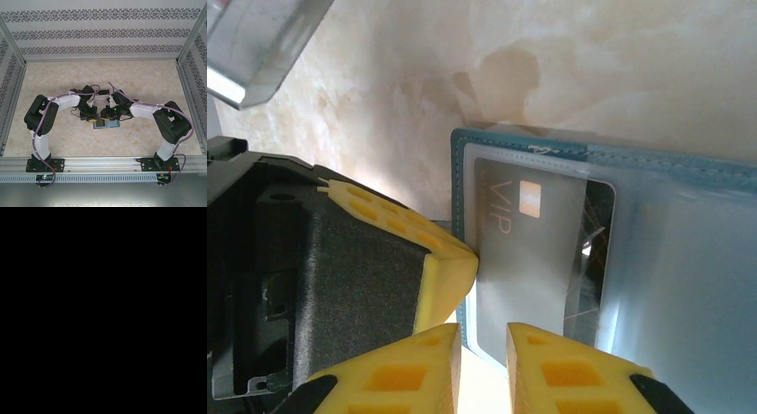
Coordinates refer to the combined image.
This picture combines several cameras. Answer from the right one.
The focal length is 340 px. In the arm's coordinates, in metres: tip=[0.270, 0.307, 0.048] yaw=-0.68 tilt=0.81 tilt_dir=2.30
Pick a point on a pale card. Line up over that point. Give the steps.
Pale card: at (525, 250)
Going straight down, the gripper lands at: (545, 296)
Gap right in the image ≈ -0.010 m
Gap up in the image ≈ 0.014 m
Image right, in the arm's axes = (cos(yaw), sin(yaw)) = (cos(-0.68), sin(-0.68)) = (0.778, -0.629)
Image up, in the arm's axes = (-sin(yaw), cos(yaw)) = (0.629, 0.778)
Move = gap right × image right + gap up × image up = -0.010 × (0.778, -0.629) + 0.014 × (0.629, 0.778) = (0.001, 0.017) m
Goal = tip + move = (0.270, 0.307) + (0.001, 0.017) = (0.271, 0.324) m
Distance to move = √(0.001² + 0.017²) = 0.017 m
Lined up to begin with (within 0.02 m)? 0.017 < 0.02, so yes
